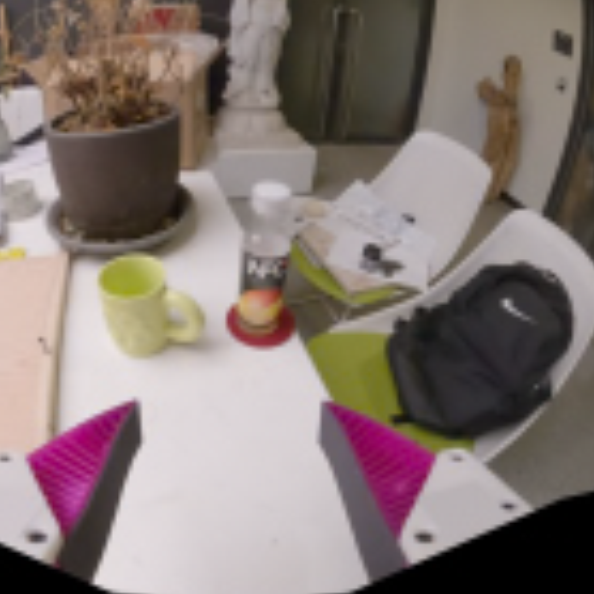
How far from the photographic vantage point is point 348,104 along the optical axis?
10.159ft

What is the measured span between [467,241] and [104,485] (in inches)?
104.80

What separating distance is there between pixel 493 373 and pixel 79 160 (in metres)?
0.824

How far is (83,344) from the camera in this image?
0.407 meters

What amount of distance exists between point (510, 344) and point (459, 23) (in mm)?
3609

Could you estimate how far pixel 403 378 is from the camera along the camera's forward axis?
0.772 m

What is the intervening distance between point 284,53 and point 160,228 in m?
2.656

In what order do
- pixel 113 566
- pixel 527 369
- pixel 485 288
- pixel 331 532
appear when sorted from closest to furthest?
pixel 113 566, pixel 331 532, pixel 527 369, pixel 485 288

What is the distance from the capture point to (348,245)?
1143mm

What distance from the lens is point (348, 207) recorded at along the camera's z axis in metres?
1.290

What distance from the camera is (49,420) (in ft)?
1.005

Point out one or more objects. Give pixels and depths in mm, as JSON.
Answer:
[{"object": "small bottle", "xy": [267, 254], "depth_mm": 385}, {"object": "chair seat", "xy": [549, 254], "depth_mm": 753}, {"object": "backpack", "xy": [485, 352], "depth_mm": 693}, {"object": "green cup", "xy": [143, 309], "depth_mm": 366}]

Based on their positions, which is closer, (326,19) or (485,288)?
(485,288)

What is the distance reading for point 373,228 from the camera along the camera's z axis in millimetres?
1228

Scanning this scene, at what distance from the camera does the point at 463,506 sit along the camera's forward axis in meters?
0.078

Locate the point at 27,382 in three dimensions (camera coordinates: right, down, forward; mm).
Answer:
(-304, 108, 342)

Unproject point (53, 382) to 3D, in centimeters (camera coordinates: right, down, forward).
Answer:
(-26.6, 10.3, 34.6)

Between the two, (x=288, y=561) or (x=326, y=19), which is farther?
(x=326, y=19)
